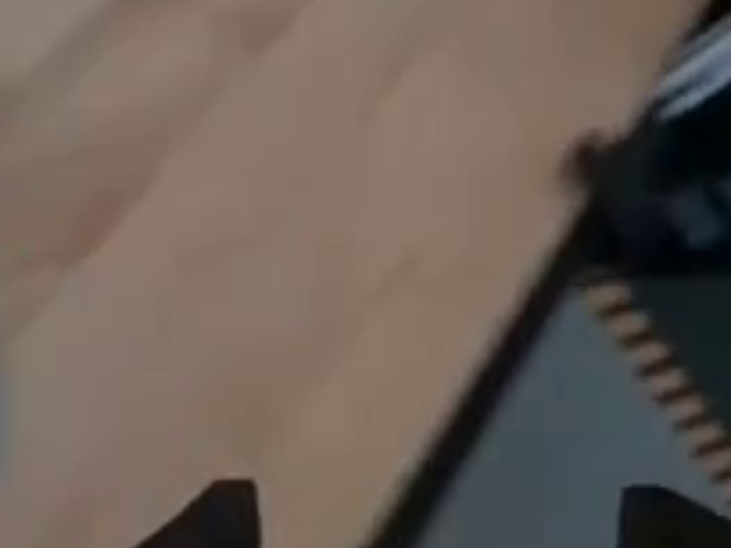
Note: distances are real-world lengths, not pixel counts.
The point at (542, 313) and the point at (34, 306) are 22.3 cm apart.
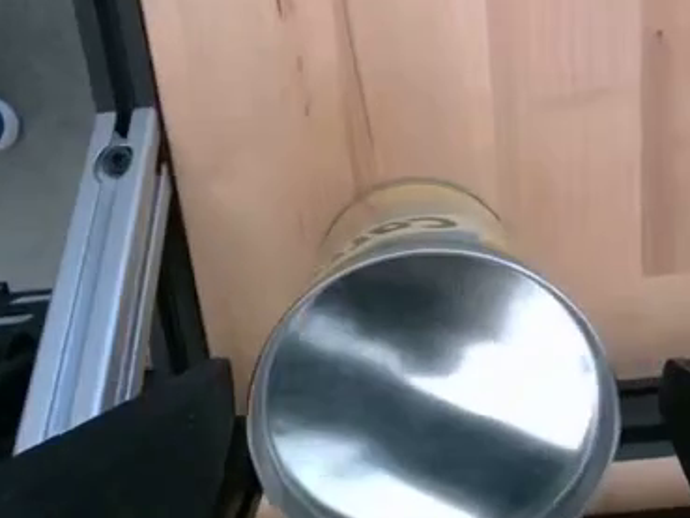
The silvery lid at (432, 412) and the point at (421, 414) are 0.2 cm apart.
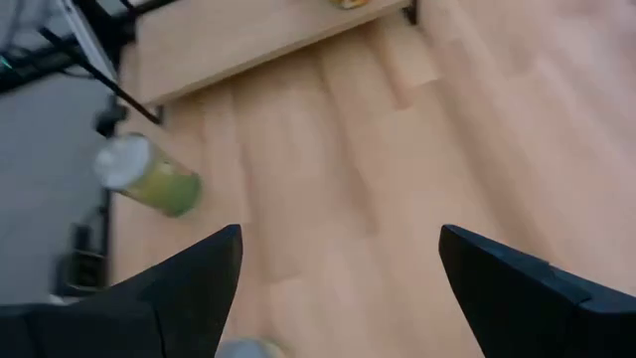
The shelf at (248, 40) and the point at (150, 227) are 28.2 cm apart.
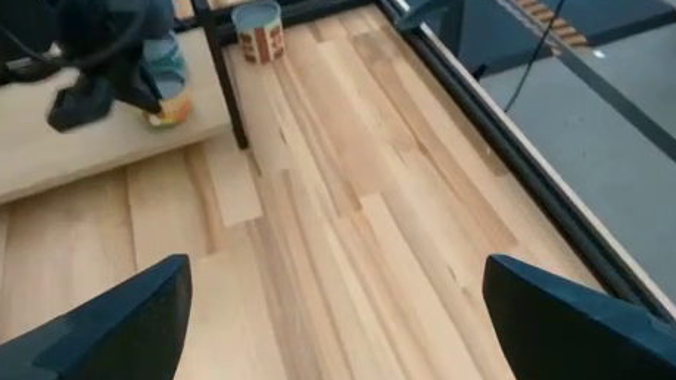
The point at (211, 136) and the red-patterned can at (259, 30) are 15.6 cm apart.
